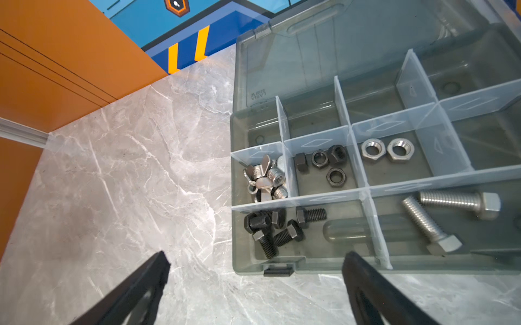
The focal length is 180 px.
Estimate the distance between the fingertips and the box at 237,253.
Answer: 12.9 centimetres
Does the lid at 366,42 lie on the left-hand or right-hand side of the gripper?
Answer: Right
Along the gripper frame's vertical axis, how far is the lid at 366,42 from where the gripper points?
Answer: 10.9 centimetres up
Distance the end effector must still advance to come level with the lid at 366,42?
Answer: 25.1 centimetres
